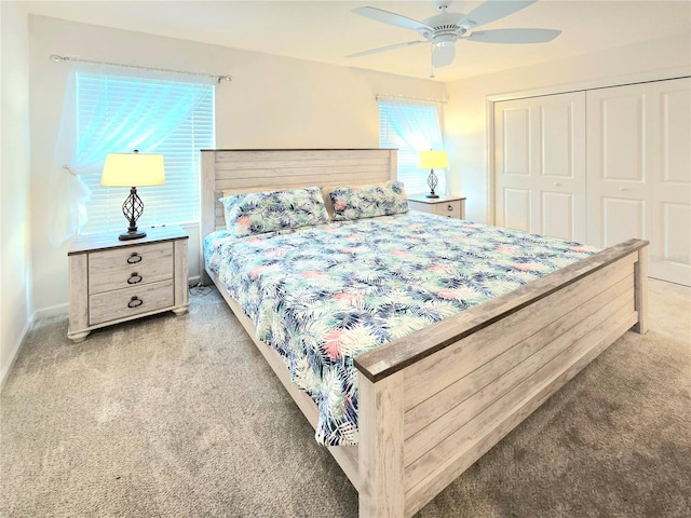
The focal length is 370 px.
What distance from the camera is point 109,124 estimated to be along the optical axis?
9.68 ft

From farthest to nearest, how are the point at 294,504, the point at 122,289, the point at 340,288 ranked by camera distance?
the point at 122,289
the point at 340,288
the point at 294,504

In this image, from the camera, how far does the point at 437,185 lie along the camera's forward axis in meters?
5.30

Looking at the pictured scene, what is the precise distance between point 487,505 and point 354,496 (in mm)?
474

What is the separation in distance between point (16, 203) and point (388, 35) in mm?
2962

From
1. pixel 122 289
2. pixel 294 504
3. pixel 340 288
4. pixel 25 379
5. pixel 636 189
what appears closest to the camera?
pixel 294 504

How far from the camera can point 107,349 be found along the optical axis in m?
2.45

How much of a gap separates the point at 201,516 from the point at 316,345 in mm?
699

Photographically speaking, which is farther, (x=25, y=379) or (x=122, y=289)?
(x=122, y=289)

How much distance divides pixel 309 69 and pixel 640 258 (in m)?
3.34

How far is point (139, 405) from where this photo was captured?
190 cm

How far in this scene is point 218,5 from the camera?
254 cm

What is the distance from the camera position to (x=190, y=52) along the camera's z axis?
3.24 m

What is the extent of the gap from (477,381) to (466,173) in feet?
13.8

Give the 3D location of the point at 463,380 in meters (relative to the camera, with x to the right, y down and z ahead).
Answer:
(0.43, 0.44, 1.36)

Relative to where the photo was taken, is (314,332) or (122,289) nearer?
(314,332)

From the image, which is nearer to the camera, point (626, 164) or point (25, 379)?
point (25, 379)

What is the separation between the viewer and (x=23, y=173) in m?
2.56

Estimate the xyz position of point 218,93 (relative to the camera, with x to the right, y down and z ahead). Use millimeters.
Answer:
(-1151, -1504, 3402)

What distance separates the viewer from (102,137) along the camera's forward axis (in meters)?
2.93

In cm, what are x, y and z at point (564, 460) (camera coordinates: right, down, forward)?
(89, 82, 152)

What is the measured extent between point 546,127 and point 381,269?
135 inches

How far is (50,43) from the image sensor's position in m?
2.73
